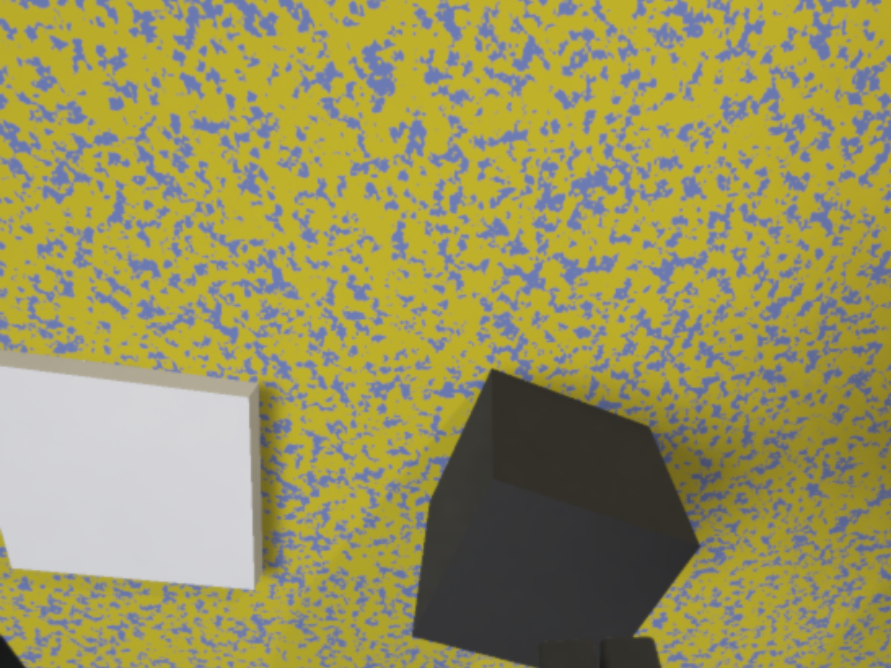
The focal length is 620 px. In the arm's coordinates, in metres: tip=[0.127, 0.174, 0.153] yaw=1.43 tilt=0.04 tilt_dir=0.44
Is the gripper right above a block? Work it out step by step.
Block: pixel (548, 527)
Where the gripper would land: (540, 345)
Gap right in the picture ≈ -0.004 m
Gap up in the picture ≈ -0.025 m
Picture right, in the arm's axes = (cos(yaw), sin(yaw)) = (cos(1.43), sin(1.43)) = (0.140, 0.990)
Picture up, in the arm's axes = (-sin(yaw), cos(yaw)) = (-0.990, 0.140)
Move = gap right × picture right + gap up × picture up = -0.004 × (0.140, 0.990) + (-0.025) × (-0.990, 0.140) = (0.024, -0.007) m
Target = tip + move = (0.127, 0.174) + (0.024, -0.007) = (0.151, 0.167) m
Length of the move = √(0.024² + (-0.007)²) = 0.025 m
Lined up (within 0.02 m)? 0.025 ≥ 0.02, so no
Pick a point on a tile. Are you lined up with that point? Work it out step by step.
Tile: pixel (129, 471)
Where the gripper would land: (540, 345)
Gap right in the picture ≈ -0.144 m
Gap up in the picture ≈ -0.034 m
Picture right, in the arm's axes = (cos(yaw), sin(yaw)) = (cos(1.43), sin(1.43)) = (0.140, 0.990)
Picture up, in the arm's axes = (-sin(yaw), cos(yaw)) = (-0.990, 0.140)
Move = gap right × picture right + gap up × picture up = -0.144 × (0.140, 0.990) + (-0.034) × (-0.990, 0.140) = (0.014, -0.147) m
Target = tip + move = (0.127, 0.174) + (0.014, -0.147) = (0.141, 0.027) m
Length of the move = √(0.014² + (-0.147)²) = 0.148 m
Lined up (within 0.02 m)? 0.148 ≥ 0.02, so no
